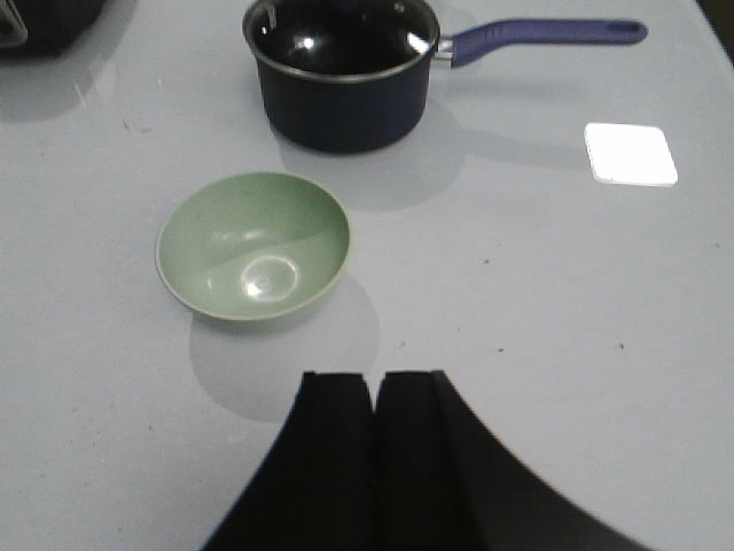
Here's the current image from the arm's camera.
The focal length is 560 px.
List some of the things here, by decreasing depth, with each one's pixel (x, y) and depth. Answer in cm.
1. green bowl: [263, 248], 46.7 cm
2. dark blue saucepan: [344, 76], 46.3 cm
3. black object: [313, 489], 7.9 cm

